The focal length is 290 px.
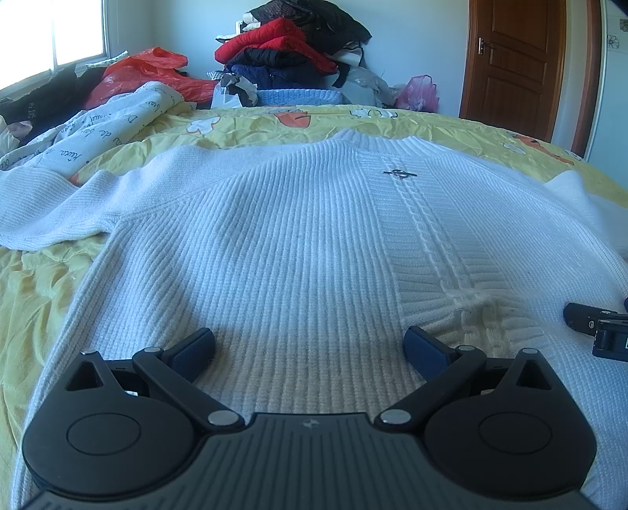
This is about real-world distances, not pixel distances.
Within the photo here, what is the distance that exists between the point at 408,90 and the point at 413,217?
6.200 feet

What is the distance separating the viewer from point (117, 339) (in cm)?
13.2

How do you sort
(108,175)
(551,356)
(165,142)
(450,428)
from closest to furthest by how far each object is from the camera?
(450,428), (551,356), (108,175), (165,142)

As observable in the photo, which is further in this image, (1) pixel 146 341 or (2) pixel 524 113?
(2) pixel 524 113

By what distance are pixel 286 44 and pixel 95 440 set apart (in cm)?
168.0

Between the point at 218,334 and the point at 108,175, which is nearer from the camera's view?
the point at 218,334

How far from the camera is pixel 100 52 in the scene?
138.5cm

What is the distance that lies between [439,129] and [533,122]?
2.23 meters

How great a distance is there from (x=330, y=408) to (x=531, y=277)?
0.18 metres

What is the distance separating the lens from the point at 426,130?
1.447ft

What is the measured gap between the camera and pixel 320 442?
51 millimetres

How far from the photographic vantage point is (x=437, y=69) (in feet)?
5.57

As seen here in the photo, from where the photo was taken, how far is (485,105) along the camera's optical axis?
5.687ft

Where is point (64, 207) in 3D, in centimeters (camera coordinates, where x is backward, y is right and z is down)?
(-24.9, -28.6, -6.1)

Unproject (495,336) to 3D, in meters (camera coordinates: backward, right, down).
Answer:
(-0.132, 0.101, 0.042)

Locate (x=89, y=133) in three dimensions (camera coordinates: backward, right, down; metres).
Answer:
(-0.343, -0.356, -0.206)

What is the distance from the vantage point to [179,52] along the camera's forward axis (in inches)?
75.12

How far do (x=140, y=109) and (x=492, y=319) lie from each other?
598 mm

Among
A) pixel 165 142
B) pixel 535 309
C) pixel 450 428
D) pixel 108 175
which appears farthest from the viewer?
pixel 165 142

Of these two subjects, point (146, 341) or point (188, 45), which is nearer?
point (146, 341)

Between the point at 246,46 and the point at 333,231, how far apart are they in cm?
169.6

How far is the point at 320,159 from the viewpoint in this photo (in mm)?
301

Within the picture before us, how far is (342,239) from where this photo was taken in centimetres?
20.5
